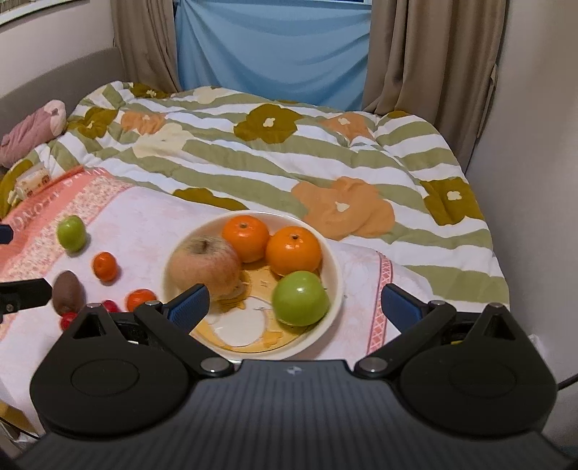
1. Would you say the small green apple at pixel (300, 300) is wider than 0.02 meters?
Yes.
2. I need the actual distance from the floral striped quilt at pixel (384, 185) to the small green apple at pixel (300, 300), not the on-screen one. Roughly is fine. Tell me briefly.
About 0.59 meters apart.
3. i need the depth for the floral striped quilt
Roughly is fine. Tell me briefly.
About 0.74 meters.
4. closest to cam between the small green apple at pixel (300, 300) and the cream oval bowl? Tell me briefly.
The small green apple, I think.
